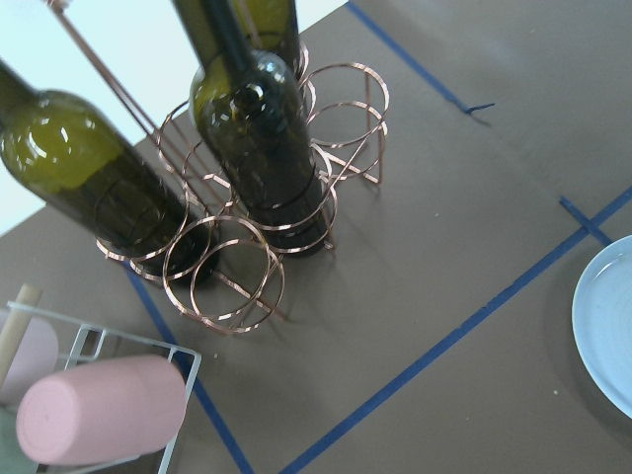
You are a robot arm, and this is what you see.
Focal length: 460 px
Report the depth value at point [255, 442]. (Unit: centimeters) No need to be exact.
42 centimetres
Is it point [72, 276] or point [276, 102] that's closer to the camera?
Point [276, 102]
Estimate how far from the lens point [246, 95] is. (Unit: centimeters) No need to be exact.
26 centimetres
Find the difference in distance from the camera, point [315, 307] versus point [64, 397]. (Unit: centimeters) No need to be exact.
15 centimetres
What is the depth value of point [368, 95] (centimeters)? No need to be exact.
53 centimetres
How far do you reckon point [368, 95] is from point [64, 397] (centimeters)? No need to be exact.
42 centimetres
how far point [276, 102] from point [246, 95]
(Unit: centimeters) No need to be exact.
2 centimetres
